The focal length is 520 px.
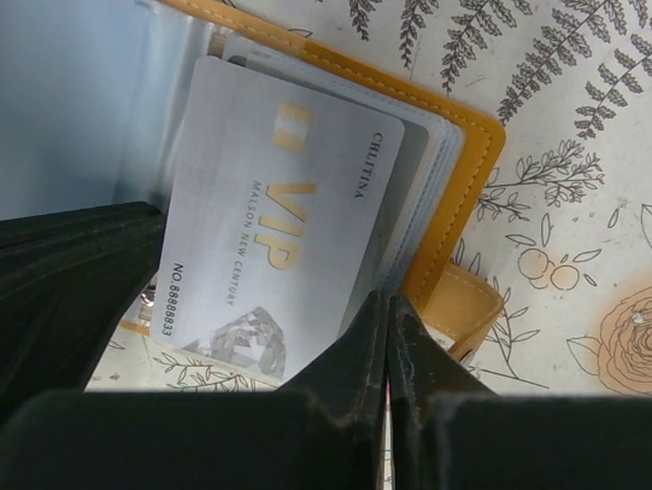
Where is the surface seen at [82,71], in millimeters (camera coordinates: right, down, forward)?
(-65, -47, 148)

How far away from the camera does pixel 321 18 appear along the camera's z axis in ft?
0.442

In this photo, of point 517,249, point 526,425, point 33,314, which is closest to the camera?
point 526,425

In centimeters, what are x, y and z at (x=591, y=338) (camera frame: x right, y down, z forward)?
(8.1, 2.9, 15.1)

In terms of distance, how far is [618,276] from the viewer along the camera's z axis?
5.62 inches

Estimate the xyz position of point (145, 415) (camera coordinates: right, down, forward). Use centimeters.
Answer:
(-1.2, 1.1, 3.5)

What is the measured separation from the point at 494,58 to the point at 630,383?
10.8cm

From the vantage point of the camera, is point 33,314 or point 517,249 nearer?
point 33,314

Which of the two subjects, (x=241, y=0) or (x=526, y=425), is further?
(x=241, y=0)

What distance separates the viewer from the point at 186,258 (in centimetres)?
15.0

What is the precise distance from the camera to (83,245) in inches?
5.17

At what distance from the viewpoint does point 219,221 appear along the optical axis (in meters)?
0.145

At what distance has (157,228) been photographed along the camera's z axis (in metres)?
0.150

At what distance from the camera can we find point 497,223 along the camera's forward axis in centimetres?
14.4

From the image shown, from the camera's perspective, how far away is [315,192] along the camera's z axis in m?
0.140

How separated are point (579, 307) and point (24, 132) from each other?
16.8 centimetres

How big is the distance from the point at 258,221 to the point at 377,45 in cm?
5.6

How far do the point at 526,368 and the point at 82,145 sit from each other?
0.147 m

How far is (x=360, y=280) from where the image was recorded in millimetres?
149

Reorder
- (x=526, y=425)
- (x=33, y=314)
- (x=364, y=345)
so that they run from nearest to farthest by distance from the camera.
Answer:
(x=526, y=425), (x=364, y=345), (x=33, y=314)

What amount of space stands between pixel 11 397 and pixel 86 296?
1.06 inches

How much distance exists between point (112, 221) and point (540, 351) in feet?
0.420
